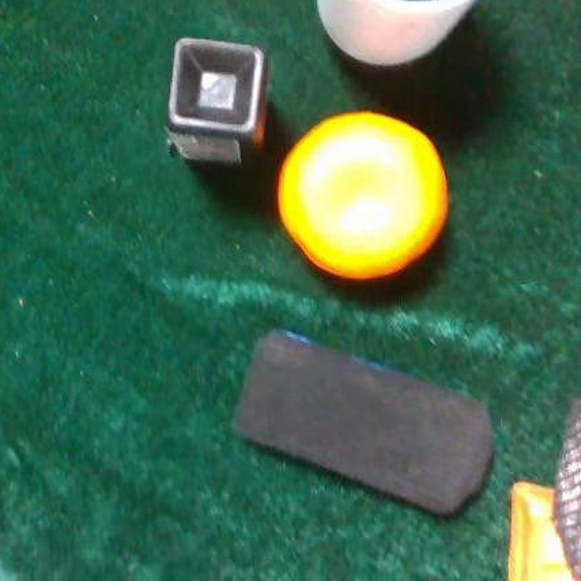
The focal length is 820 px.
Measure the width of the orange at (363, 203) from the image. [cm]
7.3 centimetres.
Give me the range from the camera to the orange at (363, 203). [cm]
35.5 centimetres.
